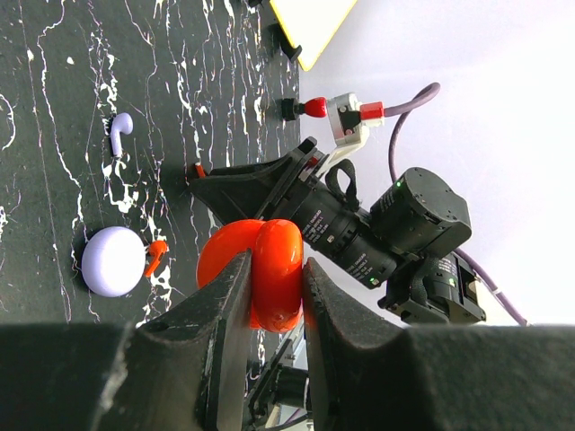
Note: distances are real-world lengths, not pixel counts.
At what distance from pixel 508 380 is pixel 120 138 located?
0.284 metres

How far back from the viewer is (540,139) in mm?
647

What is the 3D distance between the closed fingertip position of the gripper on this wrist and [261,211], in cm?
17.0

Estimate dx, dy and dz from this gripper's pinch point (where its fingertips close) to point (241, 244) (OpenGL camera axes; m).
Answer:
(-0.015, 0.007, -0.004)

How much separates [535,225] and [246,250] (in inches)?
28.62

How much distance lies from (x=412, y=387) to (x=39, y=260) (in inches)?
9.17

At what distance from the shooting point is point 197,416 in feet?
0.211

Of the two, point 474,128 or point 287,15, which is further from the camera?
point 474,128

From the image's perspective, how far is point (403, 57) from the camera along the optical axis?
70.2 cm

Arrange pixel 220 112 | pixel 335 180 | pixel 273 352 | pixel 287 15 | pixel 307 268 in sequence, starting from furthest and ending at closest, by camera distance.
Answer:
pixel 273 352, pixel 287 15, pixel 220 112, pixel 335 180, pixel 307 268

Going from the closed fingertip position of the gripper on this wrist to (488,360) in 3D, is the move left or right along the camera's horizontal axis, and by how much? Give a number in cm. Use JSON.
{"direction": "right", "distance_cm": 2.1}

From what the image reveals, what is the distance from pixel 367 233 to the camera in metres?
0.320

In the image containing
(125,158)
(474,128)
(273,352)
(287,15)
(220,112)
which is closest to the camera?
(125,158)

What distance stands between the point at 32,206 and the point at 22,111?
5.4cm

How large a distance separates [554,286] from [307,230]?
632 millimetres

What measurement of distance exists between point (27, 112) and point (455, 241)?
12.27 inches

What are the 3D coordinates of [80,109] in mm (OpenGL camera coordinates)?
(-133, 72, -231)

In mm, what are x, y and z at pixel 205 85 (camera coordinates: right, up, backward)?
(-82, 143, -380)

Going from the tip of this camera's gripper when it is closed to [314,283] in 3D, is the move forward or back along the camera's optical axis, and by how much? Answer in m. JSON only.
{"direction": "back", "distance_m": 0.039}

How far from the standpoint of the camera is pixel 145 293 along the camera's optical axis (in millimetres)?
297

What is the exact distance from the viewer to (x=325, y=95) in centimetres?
76.1

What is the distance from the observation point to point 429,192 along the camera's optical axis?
27.9 centimetres

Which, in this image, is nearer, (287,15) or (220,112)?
(220,112)

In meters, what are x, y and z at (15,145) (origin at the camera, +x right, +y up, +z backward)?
(-0.146, 0.040, -0.192)

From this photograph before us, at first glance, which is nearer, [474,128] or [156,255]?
[156,255]

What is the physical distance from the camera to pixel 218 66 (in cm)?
40.8

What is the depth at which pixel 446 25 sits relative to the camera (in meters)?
0.669
